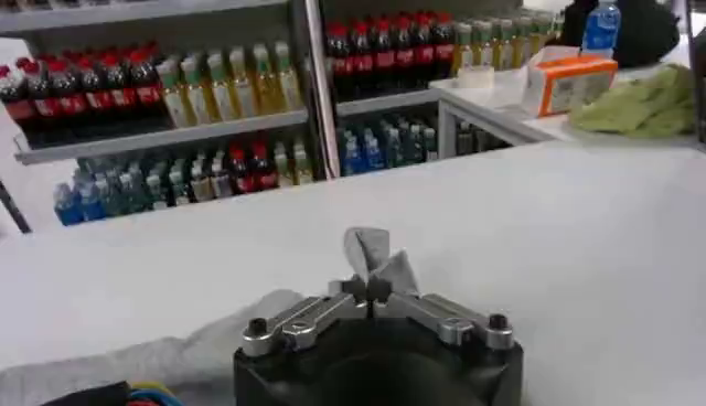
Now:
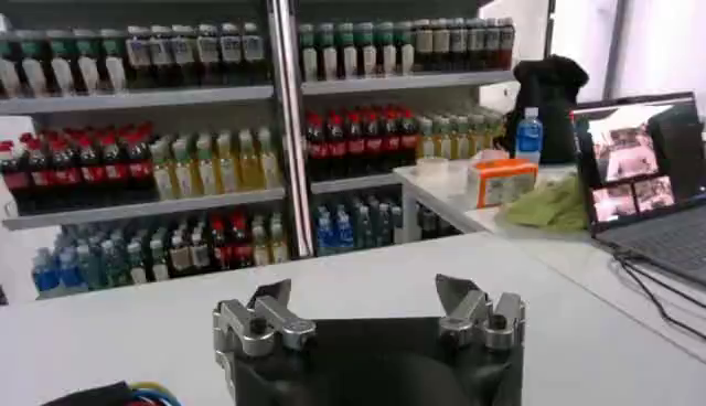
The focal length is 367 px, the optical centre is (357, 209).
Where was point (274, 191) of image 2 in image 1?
[296, 114]
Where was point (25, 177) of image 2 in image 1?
[29, 106]
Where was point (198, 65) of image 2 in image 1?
out of view
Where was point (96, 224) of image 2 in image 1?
[112, 157]
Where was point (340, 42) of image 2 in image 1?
out of view
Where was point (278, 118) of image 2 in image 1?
[295, 30]
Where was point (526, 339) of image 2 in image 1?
[645, 260]
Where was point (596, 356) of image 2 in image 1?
out of view
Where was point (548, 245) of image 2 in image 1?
[640, 153]
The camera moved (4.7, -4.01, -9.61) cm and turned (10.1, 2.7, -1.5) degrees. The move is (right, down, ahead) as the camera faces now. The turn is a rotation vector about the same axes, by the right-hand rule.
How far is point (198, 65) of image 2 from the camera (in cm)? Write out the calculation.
In image 1: out of view, so can't triangulate
Depth by eye ≈ 122.7 cm
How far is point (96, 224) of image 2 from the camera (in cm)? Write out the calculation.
In image 1: (112, 157)
Lens distortion: small
Corrected for the turn = (112, 157) rotated by (-10.1, -2.7, 1.5) degrees = (90, 215)
Shift in y = 215 − 224 = -9 px, too small to triangulate
Depth by eye ≈ 141.4 cm
